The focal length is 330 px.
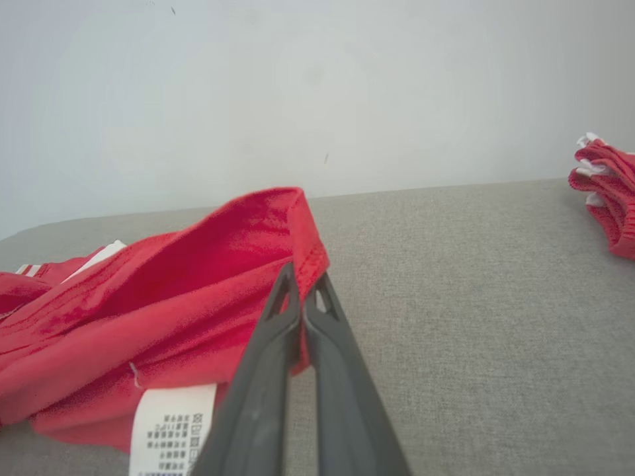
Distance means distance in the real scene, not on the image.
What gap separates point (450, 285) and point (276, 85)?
1.347 feet

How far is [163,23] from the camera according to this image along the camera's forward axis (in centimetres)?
48.8

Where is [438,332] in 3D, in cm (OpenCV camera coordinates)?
(7.4, 5.8, 19.5)

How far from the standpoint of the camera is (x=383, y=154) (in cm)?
52.2

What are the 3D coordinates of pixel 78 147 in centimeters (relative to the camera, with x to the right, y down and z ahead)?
(-46.0, -17.4, 62.0)

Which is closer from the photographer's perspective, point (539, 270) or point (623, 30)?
point (539, 270)

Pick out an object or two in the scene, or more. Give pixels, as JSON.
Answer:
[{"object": "red cloth", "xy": [168, 285]}]

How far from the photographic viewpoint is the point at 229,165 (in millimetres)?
581

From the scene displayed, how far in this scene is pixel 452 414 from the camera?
15.4 cm

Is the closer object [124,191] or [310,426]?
[310,426]

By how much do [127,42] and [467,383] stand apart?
2.085 ft

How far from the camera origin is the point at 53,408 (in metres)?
0.15

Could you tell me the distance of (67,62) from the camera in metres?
0.54

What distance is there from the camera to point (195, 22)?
47.9 centimetres

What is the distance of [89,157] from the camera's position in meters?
0.62

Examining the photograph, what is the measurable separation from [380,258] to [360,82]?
0.32 m

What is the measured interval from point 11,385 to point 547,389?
0.26 metres

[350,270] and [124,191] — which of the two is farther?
[124,191]
